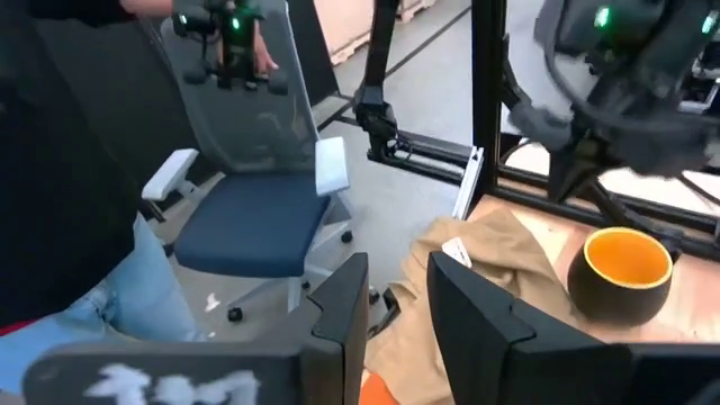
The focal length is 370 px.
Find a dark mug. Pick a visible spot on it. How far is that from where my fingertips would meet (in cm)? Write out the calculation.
Where the fingertips would meet: at (396, 266), depth ≈ 10.9 cm
Dark mug: at (621, 266), depth ≈ 45.9 cm
Forward = object depth - fingertip depth = 45.9 - 10.9 = 35.0 cm
Right of the fingertips ≈ 32.0 cm
Down from the fingertips ≈ 6.0 cm
Distance = √(forward² + right² + down²) = √(35.0² + 32.0² + 6.0²) = 47.8 cm
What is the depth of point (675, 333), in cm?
45.9
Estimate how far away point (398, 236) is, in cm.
180.9
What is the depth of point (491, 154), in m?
0.633
